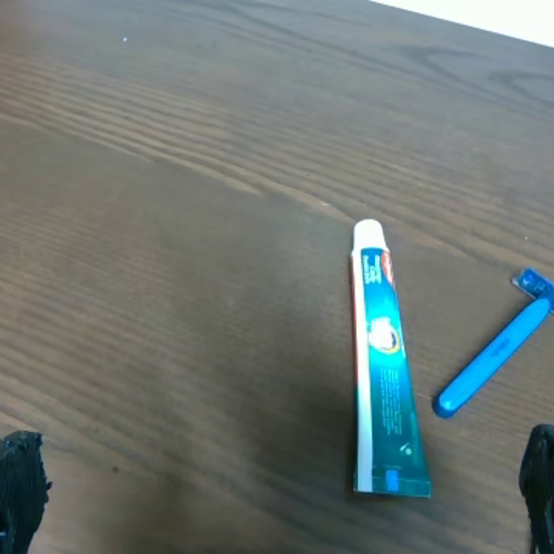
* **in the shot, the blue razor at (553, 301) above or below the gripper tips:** above
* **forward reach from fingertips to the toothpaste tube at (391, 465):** 0.083 metres
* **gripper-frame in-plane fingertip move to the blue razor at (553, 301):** 0.156 metres right; 0.062 metres down
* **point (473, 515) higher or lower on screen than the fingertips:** lower
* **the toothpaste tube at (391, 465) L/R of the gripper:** right
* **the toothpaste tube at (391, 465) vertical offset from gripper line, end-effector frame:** 0.090 metres down
